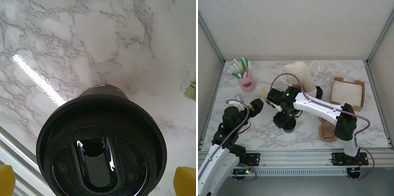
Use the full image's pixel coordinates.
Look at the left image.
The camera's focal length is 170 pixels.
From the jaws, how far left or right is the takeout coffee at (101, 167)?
4 millimeters to the right
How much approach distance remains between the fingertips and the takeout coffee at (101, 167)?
10 millimeters
